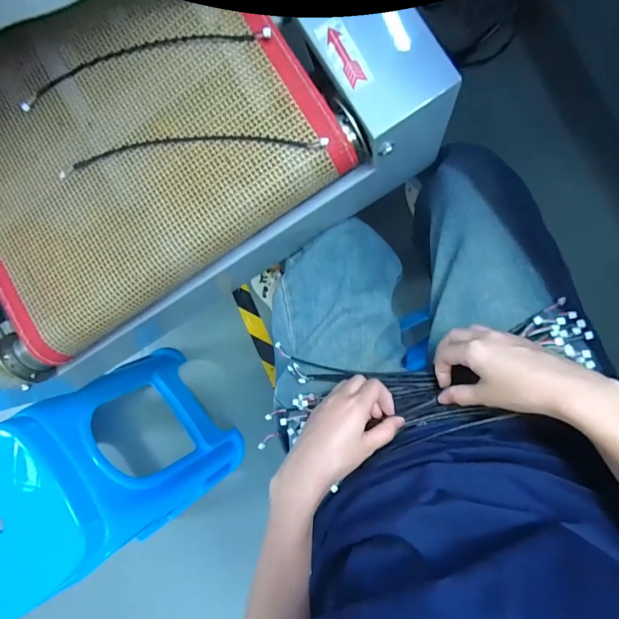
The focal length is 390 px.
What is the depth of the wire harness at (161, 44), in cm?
39.6
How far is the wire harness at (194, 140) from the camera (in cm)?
38.7
